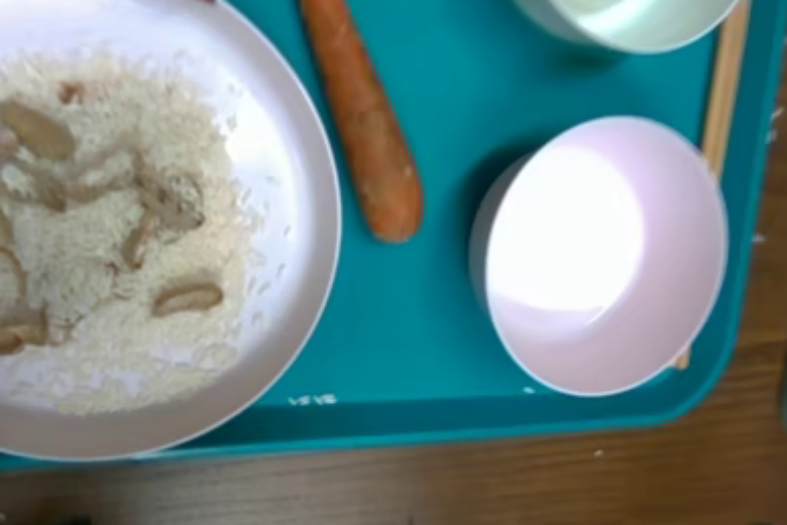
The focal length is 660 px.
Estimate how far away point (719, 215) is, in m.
0.30
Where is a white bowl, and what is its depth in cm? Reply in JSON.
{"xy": [599, 236], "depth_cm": 32.6}
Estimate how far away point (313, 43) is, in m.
0.26
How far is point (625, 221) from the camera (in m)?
0.33
